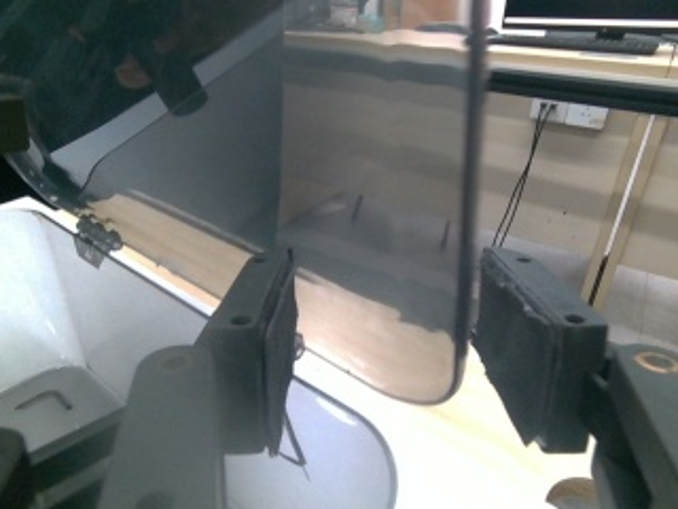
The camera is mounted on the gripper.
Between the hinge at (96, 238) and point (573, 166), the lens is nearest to the hinge at (96, 238).
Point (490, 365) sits 9.2 cm from the camera.
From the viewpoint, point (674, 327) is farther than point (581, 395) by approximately 129.6 cm.
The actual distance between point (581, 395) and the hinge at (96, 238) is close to 19.0 cm.
